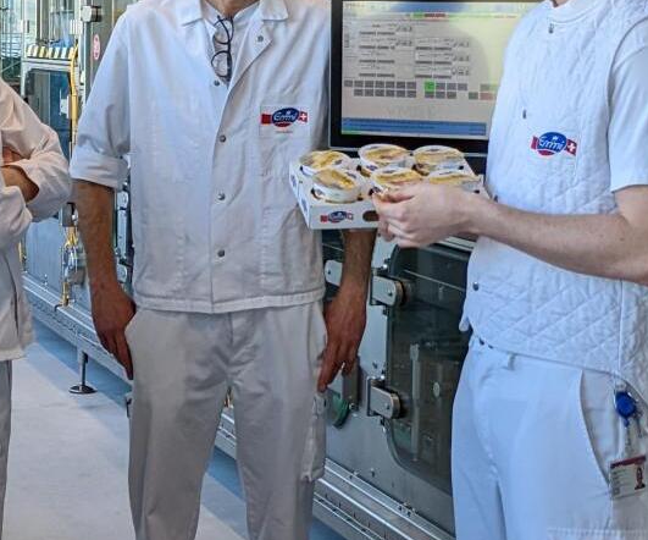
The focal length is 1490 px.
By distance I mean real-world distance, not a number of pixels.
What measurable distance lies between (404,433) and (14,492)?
1.51 meters

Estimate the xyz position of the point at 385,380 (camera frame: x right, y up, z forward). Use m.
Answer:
(0.16, -0.28, 3.81)

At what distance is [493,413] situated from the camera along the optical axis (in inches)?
88.2

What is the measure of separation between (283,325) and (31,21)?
5046 mm

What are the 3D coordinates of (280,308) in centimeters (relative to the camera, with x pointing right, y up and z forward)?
(-8, -7, 285)

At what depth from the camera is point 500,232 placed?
2117 millimetres

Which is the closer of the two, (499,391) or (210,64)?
(499,391)

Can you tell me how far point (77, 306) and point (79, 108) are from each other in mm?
817

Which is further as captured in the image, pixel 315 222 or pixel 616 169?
pixel 315 222

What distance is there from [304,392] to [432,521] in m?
0.91

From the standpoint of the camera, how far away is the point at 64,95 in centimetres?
645

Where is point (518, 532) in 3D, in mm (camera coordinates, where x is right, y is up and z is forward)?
(285, -384, 2199)

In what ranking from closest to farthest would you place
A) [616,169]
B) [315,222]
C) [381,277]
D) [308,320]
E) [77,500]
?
[616,169]
[315,222]
[308,320]
[381,277]
[77,500]

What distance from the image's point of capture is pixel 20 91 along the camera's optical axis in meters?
7.35

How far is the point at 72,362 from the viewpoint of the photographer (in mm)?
6544

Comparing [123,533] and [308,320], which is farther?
[123,533]

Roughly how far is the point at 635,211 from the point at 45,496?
3.03 metres

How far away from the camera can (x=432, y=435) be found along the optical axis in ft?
11.9

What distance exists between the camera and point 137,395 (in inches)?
115

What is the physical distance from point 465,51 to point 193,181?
0.58 meters

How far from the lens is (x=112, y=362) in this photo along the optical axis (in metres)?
5.74

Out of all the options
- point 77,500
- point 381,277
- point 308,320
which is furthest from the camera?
point 77,500

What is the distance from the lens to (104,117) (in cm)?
295
